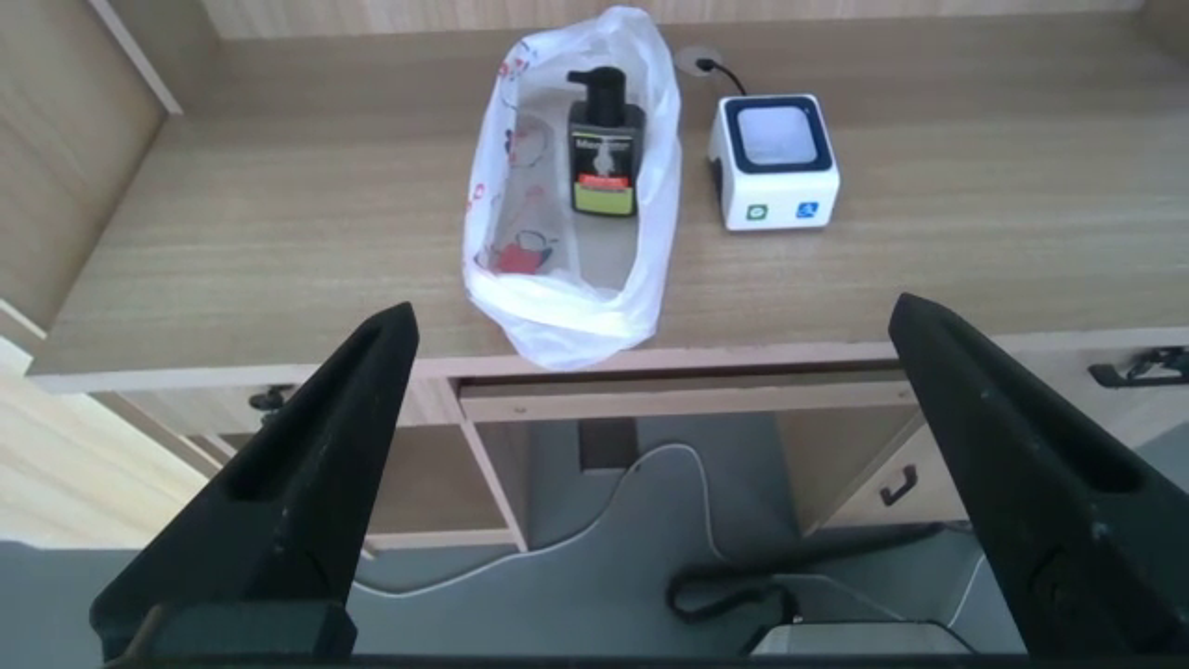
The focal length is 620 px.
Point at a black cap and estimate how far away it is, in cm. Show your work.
Position in the image: (604, 82)
Edge pixels: (596, 69), (596, 123)
Apparent span = 123 - 69 = 54 px
True span ≈ 4.0 cm
Distance from the camera = focal length × true span / apparent span = 620 × 4.0 / 54 = 45.9 cm
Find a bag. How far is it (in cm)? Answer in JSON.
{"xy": [567, 313], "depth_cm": 42.7}
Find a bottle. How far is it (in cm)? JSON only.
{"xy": [604, 119], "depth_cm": 48.9}
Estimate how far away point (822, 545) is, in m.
1.109
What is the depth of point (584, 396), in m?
0.577
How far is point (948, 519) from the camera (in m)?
1.016
